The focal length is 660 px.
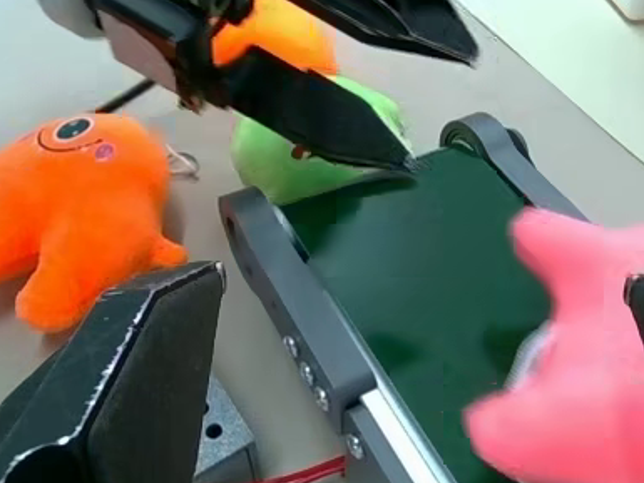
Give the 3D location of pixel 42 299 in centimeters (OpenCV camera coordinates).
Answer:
(-10.3, 2.2, 25.4)

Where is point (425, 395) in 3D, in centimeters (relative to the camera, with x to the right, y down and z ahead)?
(3.0, 4.4, 18.6)

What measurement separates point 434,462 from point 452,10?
120mm

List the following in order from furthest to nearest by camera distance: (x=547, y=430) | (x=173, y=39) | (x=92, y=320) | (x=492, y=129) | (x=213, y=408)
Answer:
(x=492, y=129) > (x=213, y=408) > (x=173, y=39) > (x=547, y=430) > (x=92, y=320)

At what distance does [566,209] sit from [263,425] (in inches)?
5.34

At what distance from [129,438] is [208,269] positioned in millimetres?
37

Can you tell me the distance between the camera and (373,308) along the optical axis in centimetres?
20.6

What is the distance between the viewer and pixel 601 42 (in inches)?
16.35

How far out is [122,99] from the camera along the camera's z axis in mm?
366

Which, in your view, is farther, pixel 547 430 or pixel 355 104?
pixel 355 104

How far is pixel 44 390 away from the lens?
0.064 m

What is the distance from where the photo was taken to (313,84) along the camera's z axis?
236mm

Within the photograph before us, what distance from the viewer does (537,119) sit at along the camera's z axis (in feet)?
1.192

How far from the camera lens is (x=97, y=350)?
0.225ft

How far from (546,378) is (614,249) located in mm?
42

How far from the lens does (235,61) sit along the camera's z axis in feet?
0.726

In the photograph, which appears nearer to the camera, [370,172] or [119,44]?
[119,44]

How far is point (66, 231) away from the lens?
0.868 ft

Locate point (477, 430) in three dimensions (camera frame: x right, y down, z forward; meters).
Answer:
(0.040, 0.049, 0.168)

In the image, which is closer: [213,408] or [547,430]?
[547,430]

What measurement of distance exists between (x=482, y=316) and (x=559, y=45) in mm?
277

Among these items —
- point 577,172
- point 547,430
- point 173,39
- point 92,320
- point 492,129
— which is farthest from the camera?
point 577,172

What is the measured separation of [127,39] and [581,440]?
16.3 cm
